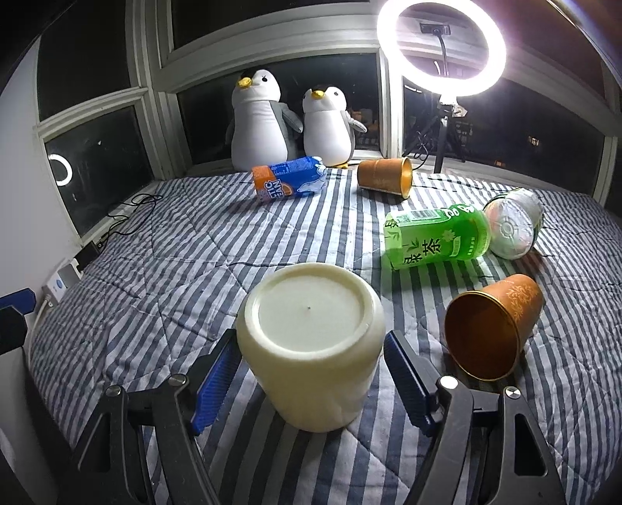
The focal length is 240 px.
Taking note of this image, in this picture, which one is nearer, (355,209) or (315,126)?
(355,209)

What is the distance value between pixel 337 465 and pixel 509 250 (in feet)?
0.991

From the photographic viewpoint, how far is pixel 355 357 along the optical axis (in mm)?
89

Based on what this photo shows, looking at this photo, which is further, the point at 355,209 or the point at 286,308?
the point at 355,209

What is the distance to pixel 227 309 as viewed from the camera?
0.237m

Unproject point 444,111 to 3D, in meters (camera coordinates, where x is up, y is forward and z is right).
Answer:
(0.365, 0.405, 0.305)

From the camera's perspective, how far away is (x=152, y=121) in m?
0.558

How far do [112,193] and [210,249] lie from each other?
0.564 meters

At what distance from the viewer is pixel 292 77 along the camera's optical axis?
1.645 ft

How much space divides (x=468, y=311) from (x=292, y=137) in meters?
0.553

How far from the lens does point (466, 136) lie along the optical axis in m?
0.505

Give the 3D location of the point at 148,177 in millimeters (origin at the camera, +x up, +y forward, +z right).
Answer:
(329, 668, -586)

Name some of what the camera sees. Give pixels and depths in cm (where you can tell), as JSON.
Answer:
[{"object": "green tea bottle", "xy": [435, 237], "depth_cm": 22.4}, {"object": "ring light", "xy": [441, 49]}, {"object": "cream cup", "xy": [311, 346], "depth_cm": 9.2}, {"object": "orange-blue bottle", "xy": [288, 183], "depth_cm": 39.1}, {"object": "copper cup", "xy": [494, 323], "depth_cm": 16.5}, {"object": "striped bedspread", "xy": [194, 249], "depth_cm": 33.1}]

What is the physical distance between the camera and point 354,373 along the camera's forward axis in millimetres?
91

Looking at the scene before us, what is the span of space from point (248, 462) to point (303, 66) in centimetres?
76.5

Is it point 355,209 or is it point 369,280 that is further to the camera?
point 355,209

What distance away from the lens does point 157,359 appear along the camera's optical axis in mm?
191

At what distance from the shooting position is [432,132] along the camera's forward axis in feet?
1.525
